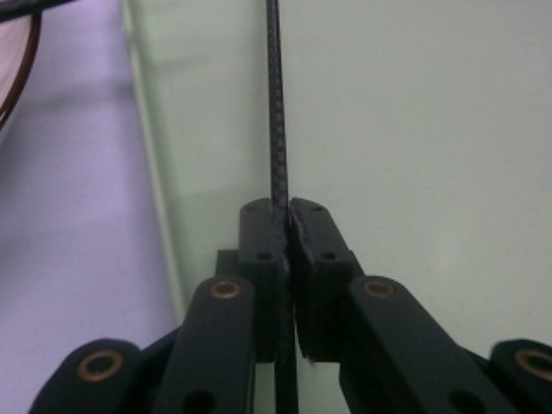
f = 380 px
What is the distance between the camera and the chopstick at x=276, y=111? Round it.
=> 12 cm.
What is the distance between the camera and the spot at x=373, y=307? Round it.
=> 7 cm.
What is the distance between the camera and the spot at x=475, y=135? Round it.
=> 17 cm.
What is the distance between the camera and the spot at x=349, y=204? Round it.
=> 14 cm.
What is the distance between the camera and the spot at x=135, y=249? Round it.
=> 11 cm.
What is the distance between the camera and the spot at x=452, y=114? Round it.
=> 17 cm.
